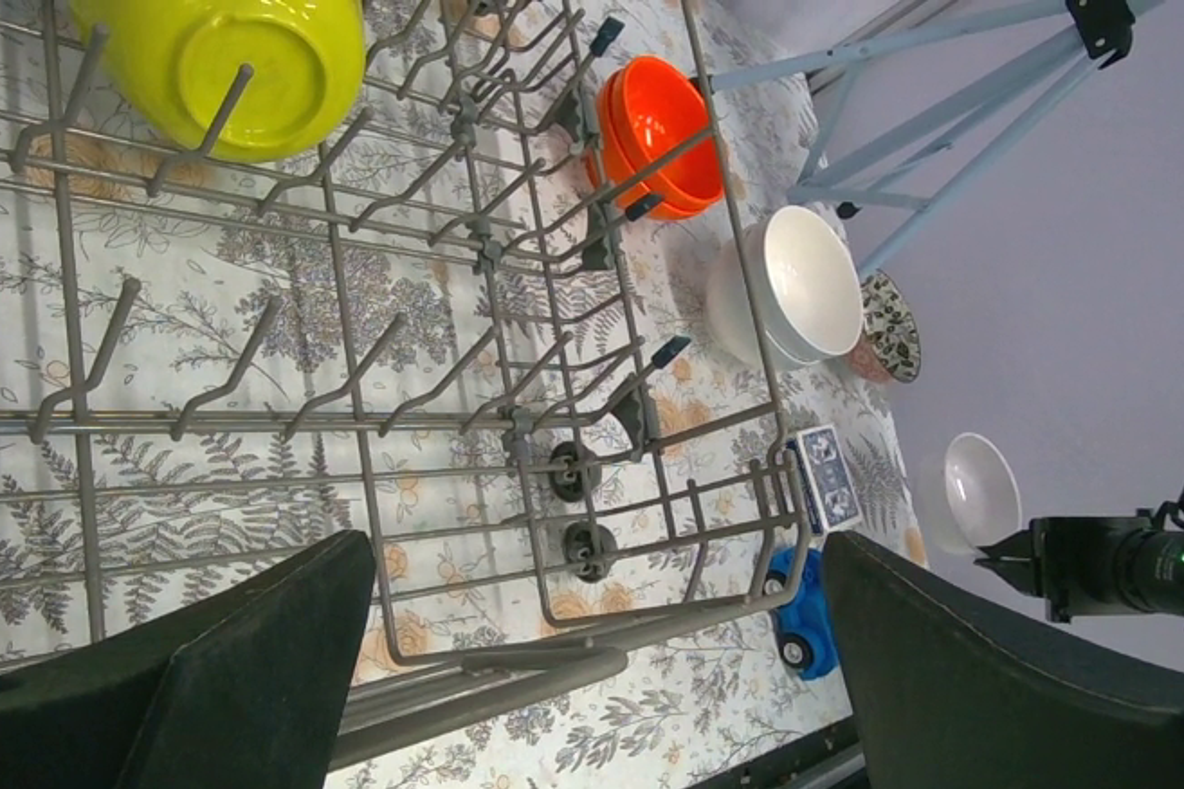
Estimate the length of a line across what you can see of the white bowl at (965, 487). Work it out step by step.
True span: about 9.5 cm
Edges: (921, 521), (1010, 470)
Span in the image = sqrt((1010 - 921)^2 + (521 - 470)^2) = 103 px
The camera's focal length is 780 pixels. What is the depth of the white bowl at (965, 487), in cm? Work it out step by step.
Distance = focal length * true span / span in the image = 780 * 9.5 / 103 = 71.9 cm
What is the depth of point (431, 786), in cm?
36.5
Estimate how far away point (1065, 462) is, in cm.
74.3
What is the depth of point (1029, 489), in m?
0.767
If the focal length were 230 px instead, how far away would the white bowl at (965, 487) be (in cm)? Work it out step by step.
Distance = focal length * true span / span in the image = 230 * 9.5 / 103 = 21.2 cm
